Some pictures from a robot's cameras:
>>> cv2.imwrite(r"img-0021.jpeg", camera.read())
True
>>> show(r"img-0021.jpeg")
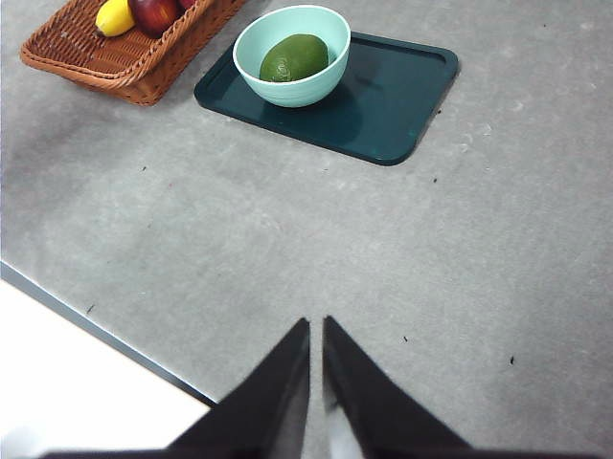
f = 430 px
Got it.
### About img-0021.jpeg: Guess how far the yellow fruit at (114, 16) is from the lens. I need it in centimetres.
55.0 cm

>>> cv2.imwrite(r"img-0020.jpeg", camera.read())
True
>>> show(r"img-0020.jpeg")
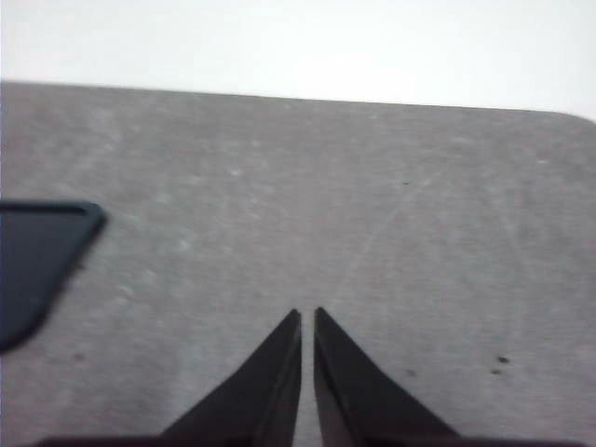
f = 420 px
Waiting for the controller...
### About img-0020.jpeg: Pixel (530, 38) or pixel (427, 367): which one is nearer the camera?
pixel (427, 367)

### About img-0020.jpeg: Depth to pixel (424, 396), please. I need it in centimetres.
24.4 cm

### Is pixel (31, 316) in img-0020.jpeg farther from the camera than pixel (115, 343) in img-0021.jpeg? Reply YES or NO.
NO

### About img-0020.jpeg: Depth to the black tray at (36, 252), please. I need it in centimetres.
32.0 cm

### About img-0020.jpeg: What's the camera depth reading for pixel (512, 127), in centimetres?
66.1 cm

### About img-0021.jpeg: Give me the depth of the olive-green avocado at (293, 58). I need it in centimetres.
43.2 cm

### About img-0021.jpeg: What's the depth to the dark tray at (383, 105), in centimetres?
45.1 cm

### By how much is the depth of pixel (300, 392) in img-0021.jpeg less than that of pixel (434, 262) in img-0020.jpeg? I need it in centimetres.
25.7 cm

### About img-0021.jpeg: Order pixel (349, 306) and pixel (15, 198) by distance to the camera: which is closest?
pixel (349, 306)

